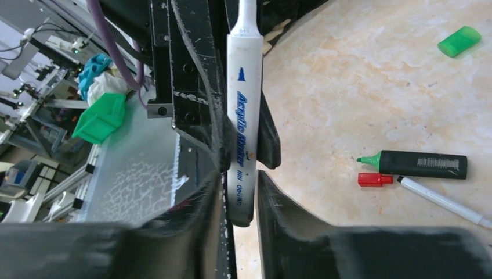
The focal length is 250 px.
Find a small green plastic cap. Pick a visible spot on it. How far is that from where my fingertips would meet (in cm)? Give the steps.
Where the fingertips would meet: at (239, 176), depth ≈ 14.9 cm
Small green plastic cap: at (463, 39), depth ≈ 28.8 cm
Forward = object depth - fingertip depth = 28.8 - 14.9 = 13.9 cm
Right of the fingertips ≈ 25.6 cm
Down from the fingertips ≈ -13.9 cm
Distance = sqrt(forward^2 + right^2 + down^2) = sqrt(13.9^2 + 25.6^2 + (-13.9)^2) = 32.3 cm
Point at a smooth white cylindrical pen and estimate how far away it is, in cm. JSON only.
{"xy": [245, 38], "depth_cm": 8.3}
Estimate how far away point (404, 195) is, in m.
0.258
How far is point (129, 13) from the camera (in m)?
0.201
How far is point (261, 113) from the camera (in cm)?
10.3
